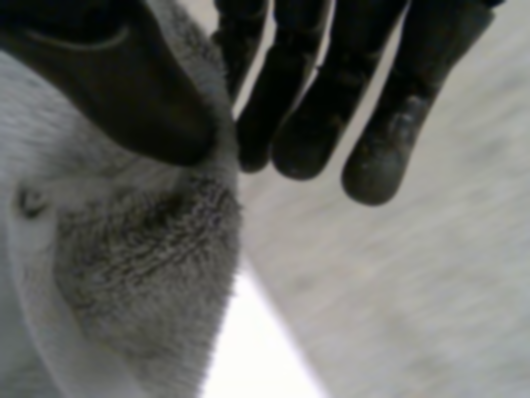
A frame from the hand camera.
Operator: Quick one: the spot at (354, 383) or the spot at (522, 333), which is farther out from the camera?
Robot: It would be the spot at (354, 383).
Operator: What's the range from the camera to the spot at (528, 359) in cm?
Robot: About 48.6 cm.
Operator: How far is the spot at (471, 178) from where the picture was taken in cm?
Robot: Approximately 52.0 cm.
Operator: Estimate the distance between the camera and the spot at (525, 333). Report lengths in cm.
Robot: Its depth is about 48.8 cm.
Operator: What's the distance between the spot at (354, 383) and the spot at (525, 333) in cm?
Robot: I get 23.5 cm.
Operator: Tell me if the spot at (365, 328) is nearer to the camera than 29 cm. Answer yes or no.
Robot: No
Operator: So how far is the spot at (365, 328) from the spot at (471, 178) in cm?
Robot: They're about 25.4 cm apart.
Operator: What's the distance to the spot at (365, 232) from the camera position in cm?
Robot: The spot at (365, 232) sits about 57.4 cm away.
